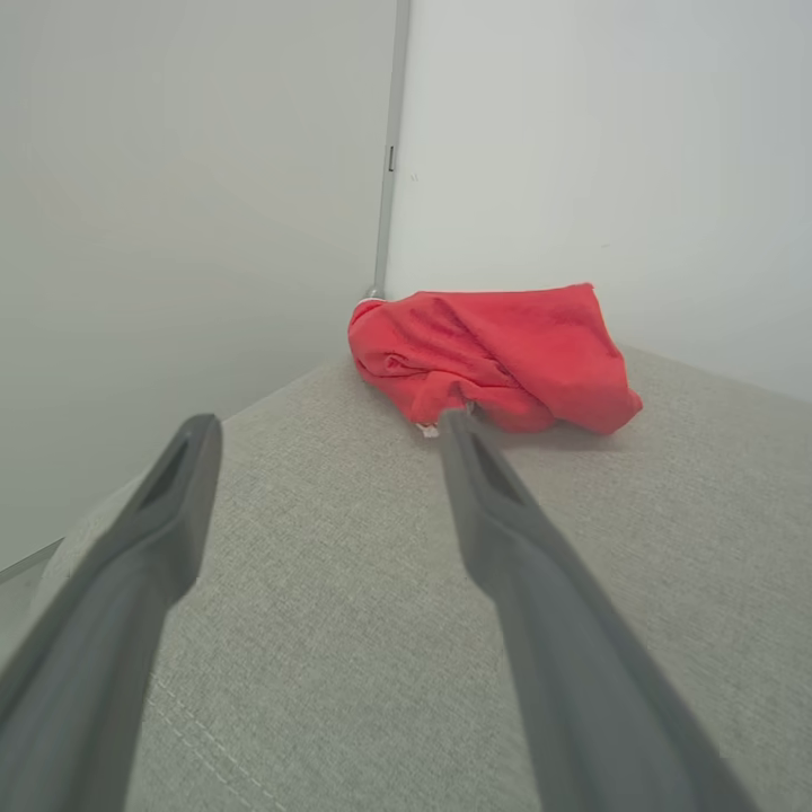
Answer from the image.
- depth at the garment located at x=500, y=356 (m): 0.332
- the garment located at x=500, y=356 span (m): 0.168
